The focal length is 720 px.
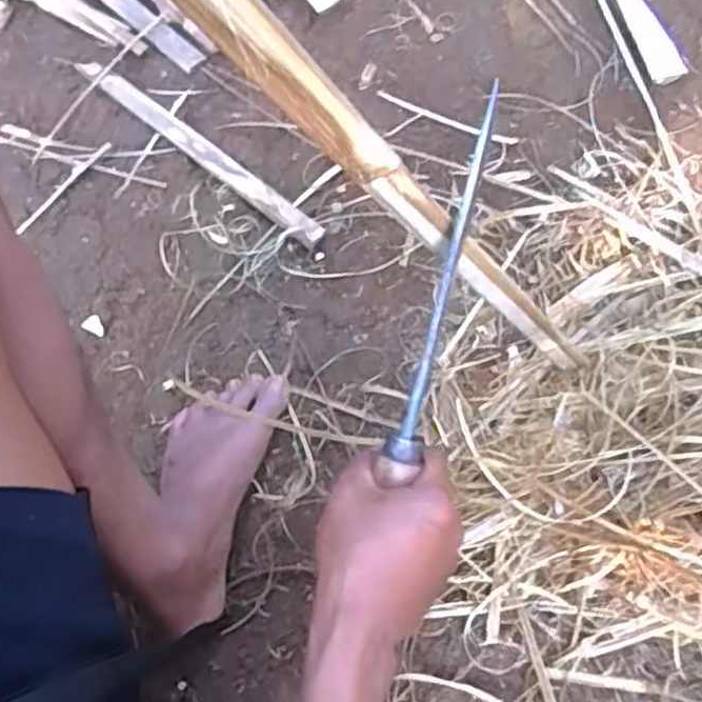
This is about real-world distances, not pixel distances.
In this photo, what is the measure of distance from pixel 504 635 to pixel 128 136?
0.636 metres

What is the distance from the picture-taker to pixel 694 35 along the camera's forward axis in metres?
0.813

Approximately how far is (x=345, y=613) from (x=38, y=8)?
0.853 m

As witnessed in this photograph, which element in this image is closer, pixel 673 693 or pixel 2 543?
pixel 2 543

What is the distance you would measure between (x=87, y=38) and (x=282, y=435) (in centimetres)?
56.0

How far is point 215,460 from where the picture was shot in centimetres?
61.4

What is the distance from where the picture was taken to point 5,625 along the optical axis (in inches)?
14.49

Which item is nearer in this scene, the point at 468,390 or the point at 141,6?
the point at 468,390

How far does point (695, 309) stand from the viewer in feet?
2.238

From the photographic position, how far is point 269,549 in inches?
25.48

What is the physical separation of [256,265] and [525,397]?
290mm

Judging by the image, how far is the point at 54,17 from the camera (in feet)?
2.893

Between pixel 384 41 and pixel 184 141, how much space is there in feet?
0.903

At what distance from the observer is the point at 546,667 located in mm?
604

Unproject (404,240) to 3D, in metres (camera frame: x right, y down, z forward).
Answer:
(0.054, -0.112, 0.729)

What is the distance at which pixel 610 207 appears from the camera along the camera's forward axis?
0.739 m

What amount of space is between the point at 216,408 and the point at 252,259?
0.159 m

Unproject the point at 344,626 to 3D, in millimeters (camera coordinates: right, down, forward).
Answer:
(-3, 140, 379)

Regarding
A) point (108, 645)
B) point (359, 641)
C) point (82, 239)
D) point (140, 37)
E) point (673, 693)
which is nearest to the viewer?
point (359, 641)

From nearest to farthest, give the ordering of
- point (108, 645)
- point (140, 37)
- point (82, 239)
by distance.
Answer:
1. point (108, 645)
2. point (82, 239)
3. point (140, 37)

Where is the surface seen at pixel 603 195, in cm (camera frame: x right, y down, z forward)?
(26.3, -16.3, 75.0)

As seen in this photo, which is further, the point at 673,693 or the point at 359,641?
the point at 673,693

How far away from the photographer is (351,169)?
0.374 meters
